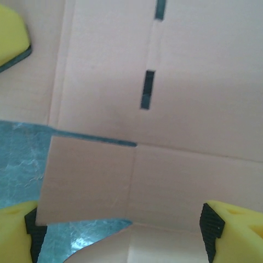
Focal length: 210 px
Relative to the gripper, where exactly is the paper box near 191,82: left/right, above/below, ahead/behind (m)?
My fingers reach the paper box near 191,82 once I move 0.034 metres to the right, 0.047 metres up and 0.036 metres forward.

